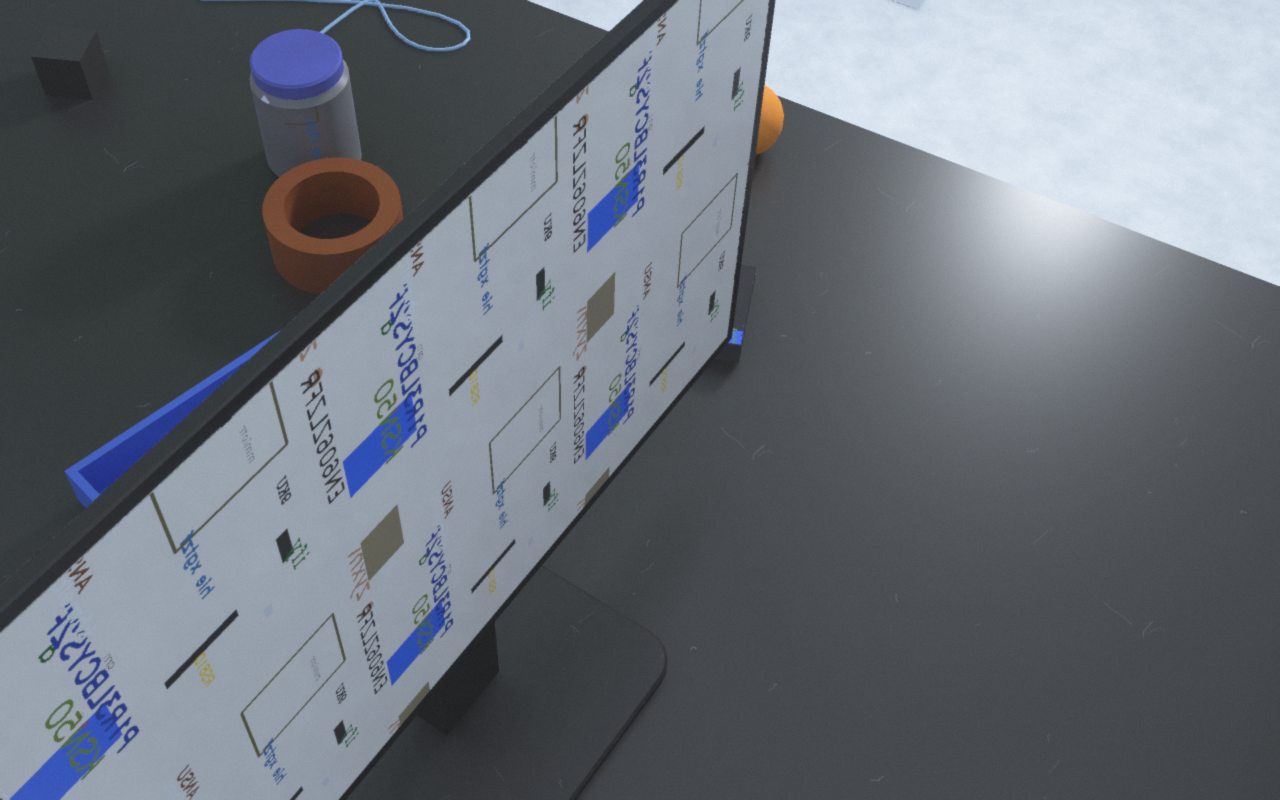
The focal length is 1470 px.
Question: Estimate the distance that separates the point at (620, 454) and the jar at (303, 100). (in mm)
Answer: 438

Question: Work out which of the point at (449, 677) and the jar at (303, 100) is closer to the camera.
Answer: point at (449, 677)

Question: the point at (620, 454) or the point at (133, 369) nearer to camera
Answer: point at (620, 454)

Question: Tell me which of the point at (1020, 83) and the point at (983, 564) is more distant from the lens.
Answer: point at (1020, 83)

Question: Is it the point at (684, 363) or the point at (1045, 250) that's farther from the camera?
Answer: point at (1045, 250)

Question: Measure the straight-line distance from the point at (1020, 83) to the point at (449, 677). (in mm)
Answer: 2061

